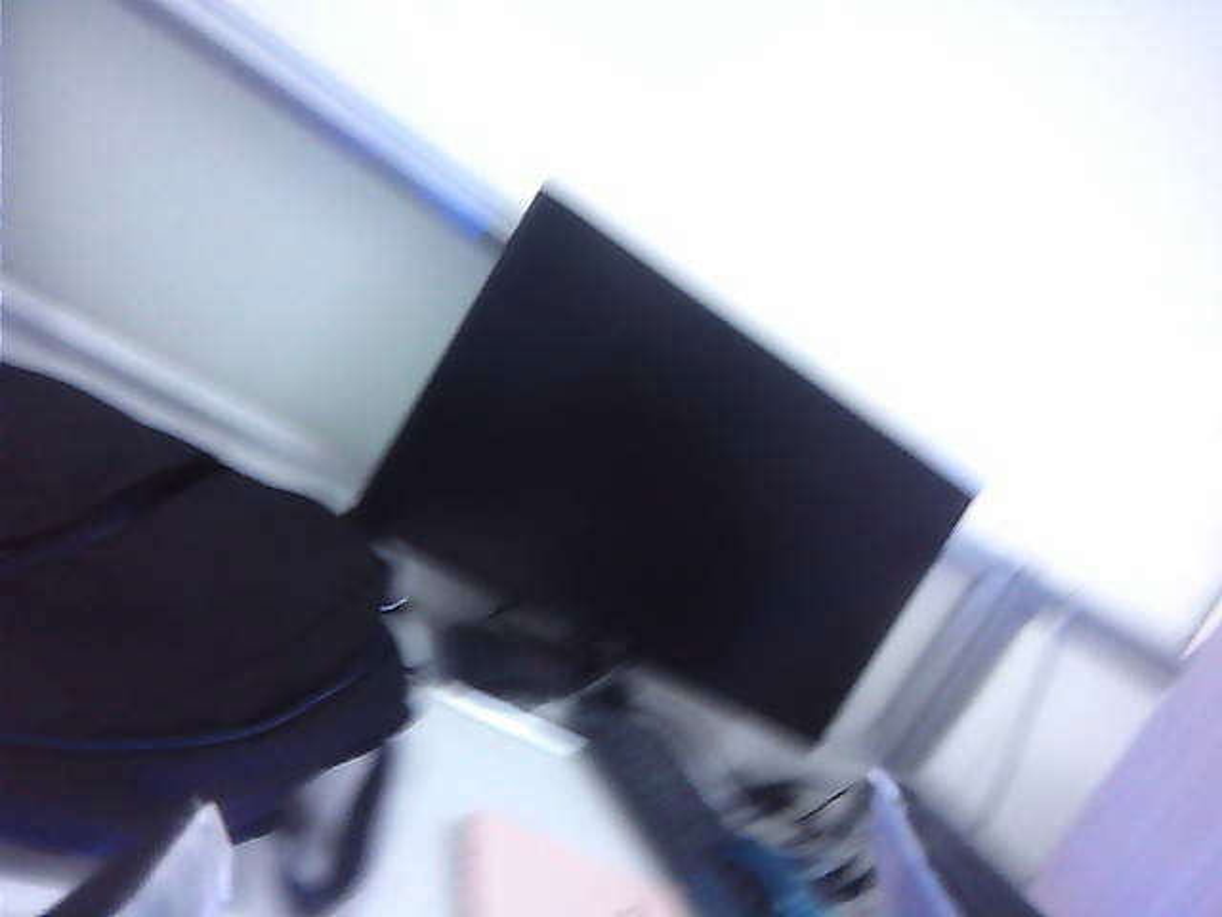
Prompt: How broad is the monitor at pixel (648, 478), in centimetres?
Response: around 30.8 cm

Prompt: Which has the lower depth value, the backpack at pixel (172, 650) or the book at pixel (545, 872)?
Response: the backpack

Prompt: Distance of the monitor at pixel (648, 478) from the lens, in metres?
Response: around 0.774 m

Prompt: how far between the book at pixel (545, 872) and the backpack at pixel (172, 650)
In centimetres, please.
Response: around 25.8 cm

